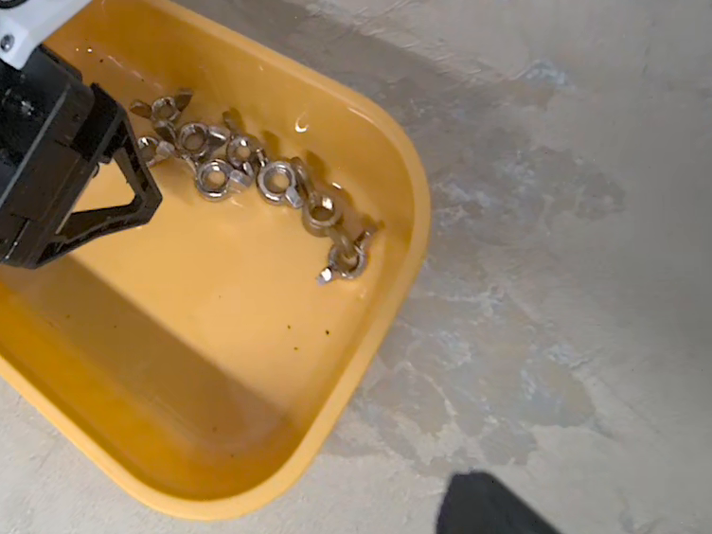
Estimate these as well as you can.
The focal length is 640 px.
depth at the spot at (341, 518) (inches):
11.6
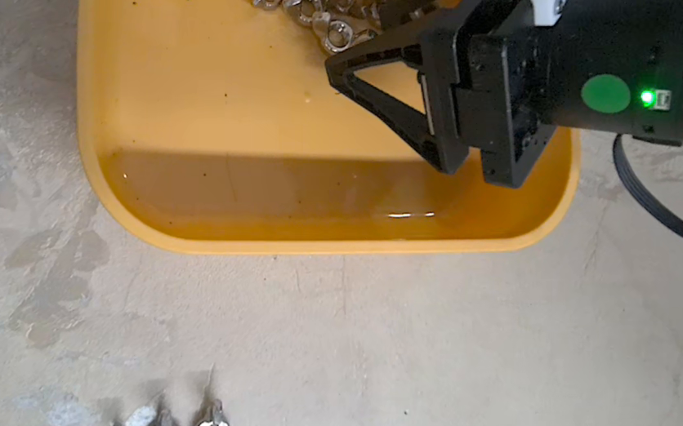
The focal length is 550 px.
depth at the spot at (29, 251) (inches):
9.8
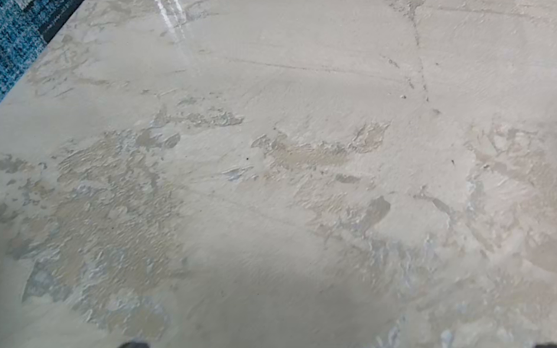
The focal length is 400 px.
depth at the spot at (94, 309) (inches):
7.4
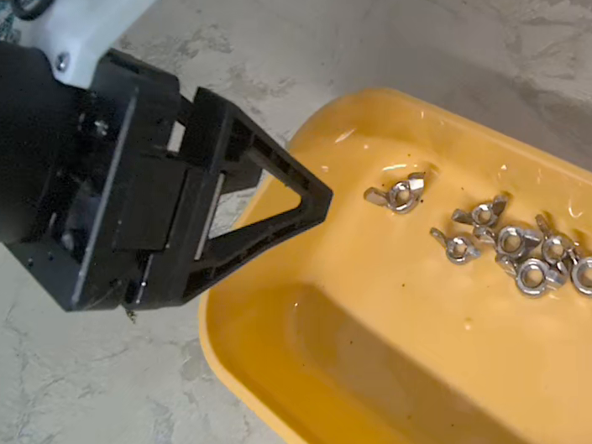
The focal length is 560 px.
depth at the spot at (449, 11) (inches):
15.9
